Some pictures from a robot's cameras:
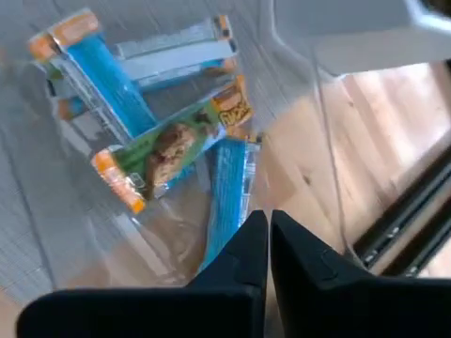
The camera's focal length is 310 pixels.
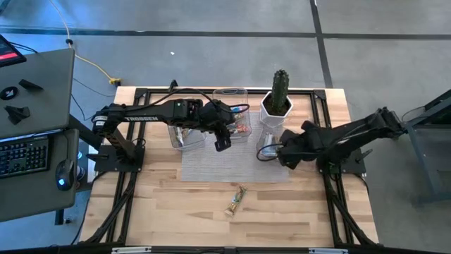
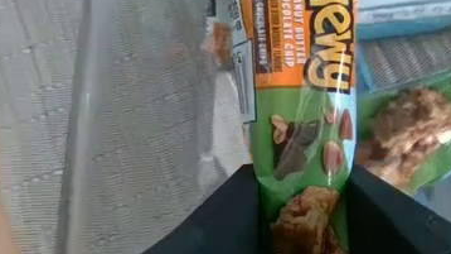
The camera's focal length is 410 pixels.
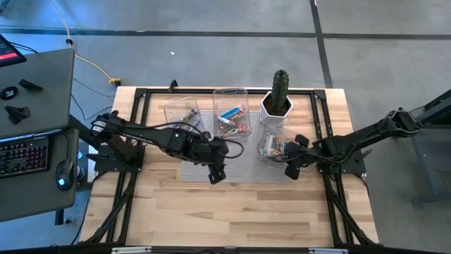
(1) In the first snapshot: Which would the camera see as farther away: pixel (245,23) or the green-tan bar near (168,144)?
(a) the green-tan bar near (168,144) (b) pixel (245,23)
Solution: (b)
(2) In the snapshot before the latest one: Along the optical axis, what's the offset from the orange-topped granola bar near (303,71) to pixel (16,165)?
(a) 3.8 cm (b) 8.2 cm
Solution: (b)
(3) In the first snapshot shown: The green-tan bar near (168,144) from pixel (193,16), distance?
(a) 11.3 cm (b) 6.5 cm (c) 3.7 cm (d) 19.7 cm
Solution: (a)
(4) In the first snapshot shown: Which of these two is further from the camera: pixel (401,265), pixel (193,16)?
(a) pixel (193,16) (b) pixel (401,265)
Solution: (b)
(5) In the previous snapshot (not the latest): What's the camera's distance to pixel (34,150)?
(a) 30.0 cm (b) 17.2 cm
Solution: (b)
